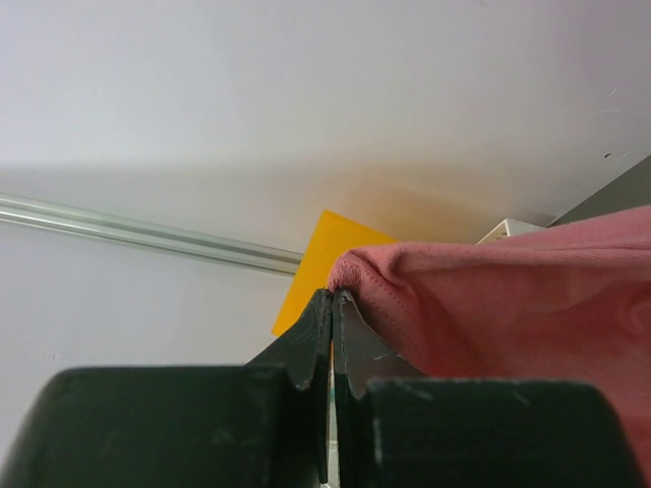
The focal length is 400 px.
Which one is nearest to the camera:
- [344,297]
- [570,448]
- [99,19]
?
[570,448]

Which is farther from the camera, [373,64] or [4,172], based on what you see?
[4,172]

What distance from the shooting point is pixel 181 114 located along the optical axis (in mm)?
413

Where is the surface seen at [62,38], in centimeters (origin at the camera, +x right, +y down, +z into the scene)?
(-24.0, -18.5, 35.2)

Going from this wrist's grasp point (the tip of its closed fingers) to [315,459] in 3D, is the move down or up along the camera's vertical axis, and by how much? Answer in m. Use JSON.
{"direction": "down", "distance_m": 0.018}

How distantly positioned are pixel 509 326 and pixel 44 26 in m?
0.439

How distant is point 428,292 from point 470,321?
0.031m

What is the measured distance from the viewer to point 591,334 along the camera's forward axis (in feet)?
0.663

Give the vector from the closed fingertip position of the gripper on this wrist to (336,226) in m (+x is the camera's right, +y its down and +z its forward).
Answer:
(0.005, -0.039, 0.279)

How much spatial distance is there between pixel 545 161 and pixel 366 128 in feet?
0.656

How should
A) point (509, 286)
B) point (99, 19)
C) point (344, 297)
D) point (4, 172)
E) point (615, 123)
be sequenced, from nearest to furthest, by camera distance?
1. point (344, 297)
2. point (509, 286)
3. point (99, 19)
4. point (615, 123)
5. point (4, 172)

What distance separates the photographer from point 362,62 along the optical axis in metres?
0.346

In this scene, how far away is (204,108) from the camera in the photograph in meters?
0.404

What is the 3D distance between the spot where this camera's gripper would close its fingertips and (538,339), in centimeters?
12.0

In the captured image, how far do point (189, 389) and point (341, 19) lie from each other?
0.342m

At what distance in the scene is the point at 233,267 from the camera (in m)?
0.623

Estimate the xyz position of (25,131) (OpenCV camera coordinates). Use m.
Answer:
(-0.358, -0.133, 0.461)

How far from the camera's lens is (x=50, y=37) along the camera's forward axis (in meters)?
0.354

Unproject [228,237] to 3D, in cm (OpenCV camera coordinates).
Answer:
(-15.6, -1.1, 60.7)

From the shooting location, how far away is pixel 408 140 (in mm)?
417

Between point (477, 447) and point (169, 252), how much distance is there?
2.052 feet

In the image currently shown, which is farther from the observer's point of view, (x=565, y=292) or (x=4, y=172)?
(x=4, y=172)

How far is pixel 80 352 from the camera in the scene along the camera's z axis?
0.507 m

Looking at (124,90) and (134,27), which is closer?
(134,27)

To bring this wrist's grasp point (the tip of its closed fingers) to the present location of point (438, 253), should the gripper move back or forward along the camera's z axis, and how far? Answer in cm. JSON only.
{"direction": "forward", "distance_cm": 2.0}

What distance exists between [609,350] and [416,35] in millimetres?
265

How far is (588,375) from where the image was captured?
0.205 m
